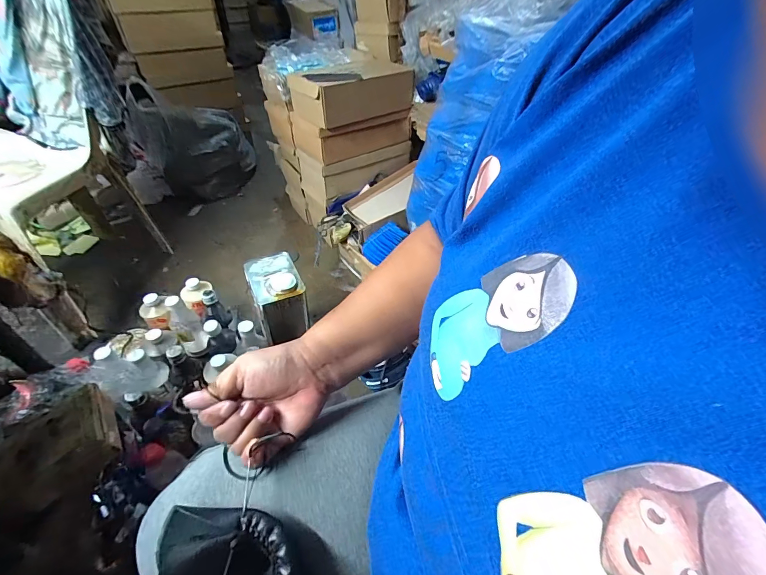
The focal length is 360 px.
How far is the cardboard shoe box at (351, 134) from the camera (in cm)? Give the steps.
Edges: (293, 140), (410, 136)
Physical size ≈ 35.3 cm
Size in the image = √((410 - 293)² + (140 - 136)²) = 117 px
Distance from the camera = focal length × physical size / size in the image = 360 × 35.3 / 117 = 108.6 cm
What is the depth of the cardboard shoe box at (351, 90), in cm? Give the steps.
Edges: (292, 105), (414, 83)
Physical size ≈ 35.0 cm
Size in the image = √((414 - 292)² + (105 - 83)²) = 124 px
Distance from the camera = focal length × physical size / size in the image = 360 × 35.0 / 124 = 101.6 cm
